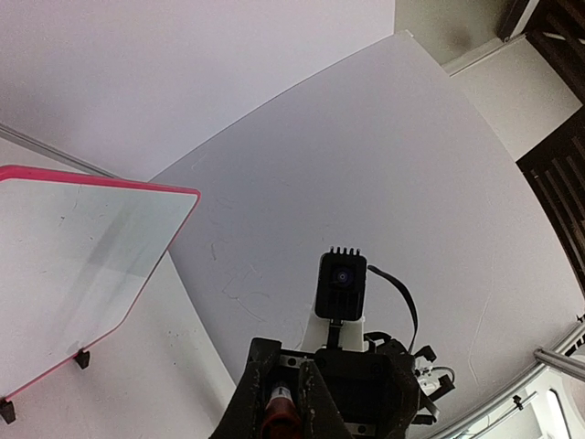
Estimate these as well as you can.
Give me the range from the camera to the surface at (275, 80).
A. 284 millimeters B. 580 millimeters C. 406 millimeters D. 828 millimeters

D. 828 millimeters

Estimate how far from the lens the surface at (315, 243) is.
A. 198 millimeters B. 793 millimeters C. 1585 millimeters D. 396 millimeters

B. 793 millimeters

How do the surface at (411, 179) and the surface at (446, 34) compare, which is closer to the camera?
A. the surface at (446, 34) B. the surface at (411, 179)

B. the surface at (411, 179)

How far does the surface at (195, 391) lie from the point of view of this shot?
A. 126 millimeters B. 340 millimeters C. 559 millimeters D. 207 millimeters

C. 559 millimeters

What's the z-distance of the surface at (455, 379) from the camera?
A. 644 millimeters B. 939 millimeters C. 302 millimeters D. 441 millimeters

A. 644 millimeters

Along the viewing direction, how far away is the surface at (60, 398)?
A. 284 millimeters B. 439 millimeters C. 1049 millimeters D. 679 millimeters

A. 284 millimeters

